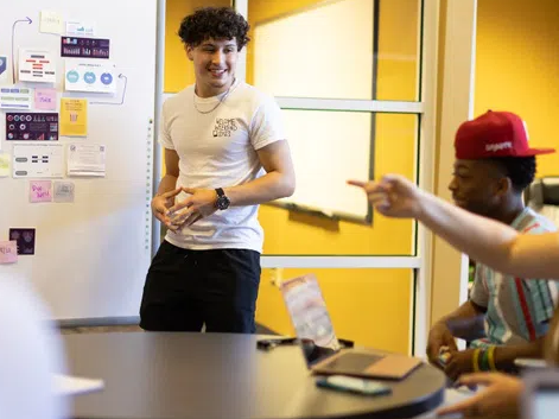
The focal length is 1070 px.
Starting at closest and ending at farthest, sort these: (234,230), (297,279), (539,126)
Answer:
(297,279) → (234,230) → (539,126)

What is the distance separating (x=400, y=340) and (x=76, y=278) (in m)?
1.62

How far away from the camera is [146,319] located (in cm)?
369

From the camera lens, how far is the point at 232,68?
12.3 ft

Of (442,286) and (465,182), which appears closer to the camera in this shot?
(465,182)

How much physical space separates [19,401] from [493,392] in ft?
3.27

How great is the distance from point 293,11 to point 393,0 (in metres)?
0.46

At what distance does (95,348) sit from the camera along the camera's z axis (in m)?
2.46

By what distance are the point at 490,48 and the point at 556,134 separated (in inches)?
30.4

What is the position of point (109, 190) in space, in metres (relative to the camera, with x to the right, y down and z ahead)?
(-0.63, -0.07, 4.01)

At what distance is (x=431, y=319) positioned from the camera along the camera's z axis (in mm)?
4735

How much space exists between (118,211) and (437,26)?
166 cm

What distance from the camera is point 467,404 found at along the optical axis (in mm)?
1923

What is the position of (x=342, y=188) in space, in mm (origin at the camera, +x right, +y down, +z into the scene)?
(283, -96, 4814)

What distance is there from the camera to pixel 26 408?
1.07m

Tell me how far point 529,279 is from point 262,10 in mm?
2460

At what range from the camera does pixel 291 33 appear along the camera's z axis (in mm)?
4636

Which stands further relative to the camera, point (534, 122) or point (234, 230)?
point (534, 122)

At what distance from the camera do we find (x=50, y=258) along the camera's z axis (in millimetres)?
3958

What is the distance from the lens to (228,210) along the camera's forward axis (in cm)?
370

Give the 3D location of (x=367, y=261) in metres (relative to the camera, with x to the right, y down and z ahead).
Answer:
(0.39, 0.23, 4.73)

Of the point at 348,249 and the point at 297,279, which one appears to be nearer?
the point at 297,279

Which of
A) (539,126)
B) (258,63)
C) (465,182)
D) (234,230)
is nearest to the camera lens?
(465,182)
